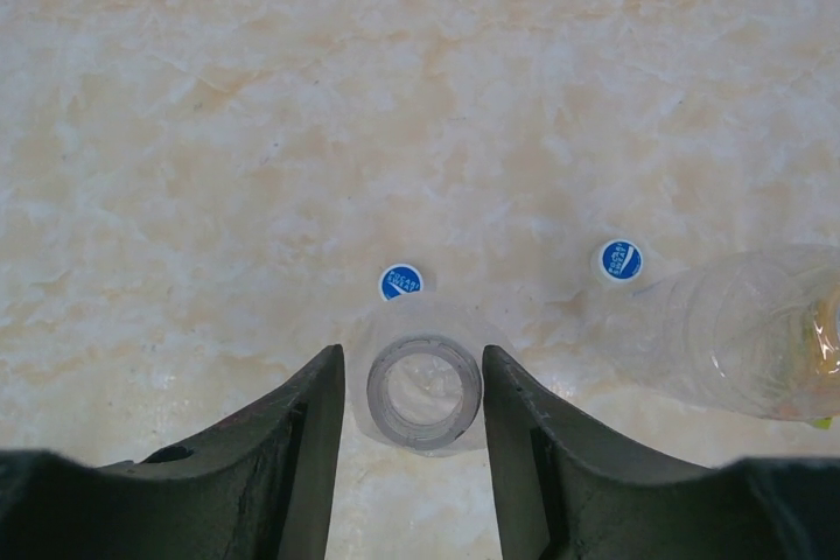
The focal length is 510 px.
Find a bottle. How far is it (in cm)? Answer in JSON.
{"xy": [775, 333], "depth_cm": 16.4}
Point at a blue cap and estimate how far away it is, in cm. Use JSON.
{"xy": [400, 280], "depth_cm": 32.3}
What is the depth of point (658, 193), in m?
0.34
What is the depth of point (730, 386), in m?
0.18
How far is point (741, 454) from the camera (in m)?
0.32
